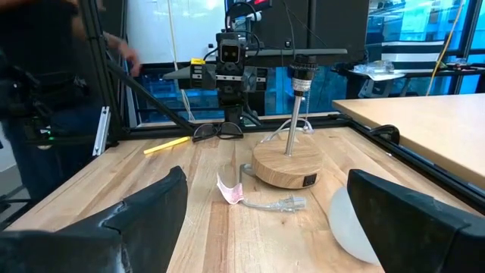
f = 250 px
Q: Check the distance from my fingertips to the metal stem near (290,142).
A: 38.3 cm
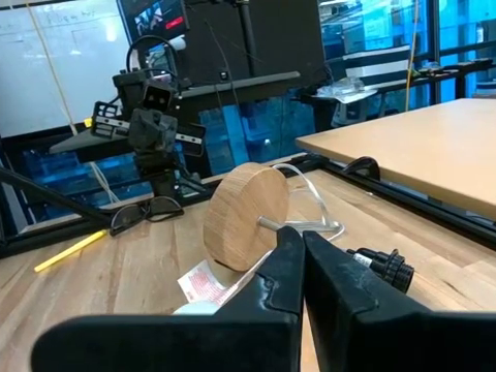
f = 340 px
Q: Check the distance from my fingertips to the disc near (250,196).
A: 30.8 cm
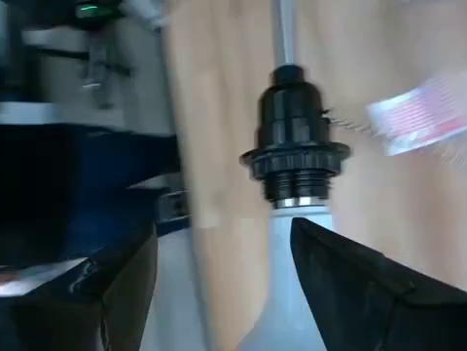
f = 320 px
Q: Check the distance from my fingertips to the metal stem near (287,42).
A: 33.0 cm
